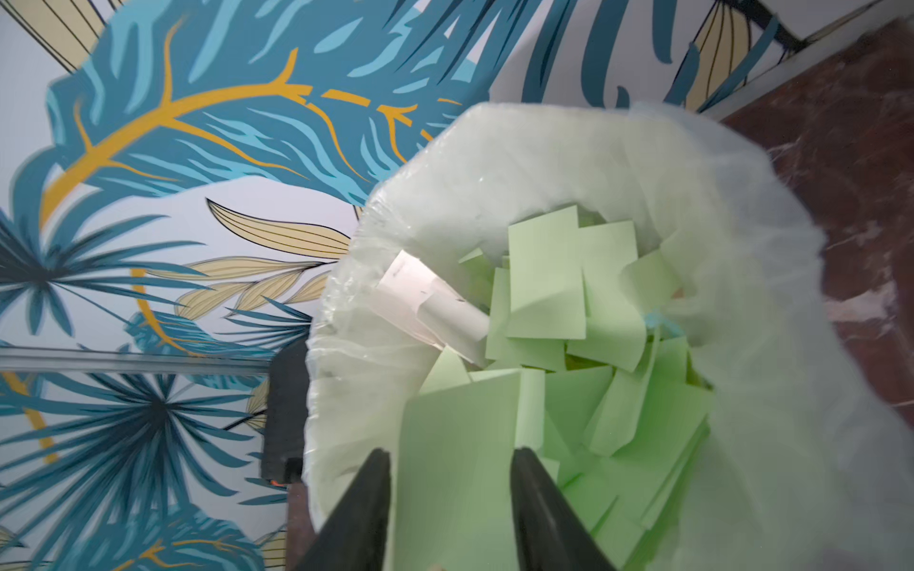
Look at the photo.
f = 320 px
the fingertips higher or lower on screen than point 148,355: lower
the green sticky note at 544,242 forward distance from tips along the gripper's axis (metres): 0.135
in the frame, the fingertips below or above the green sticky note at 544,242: below
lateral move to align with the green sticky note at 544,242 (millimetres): 60 right
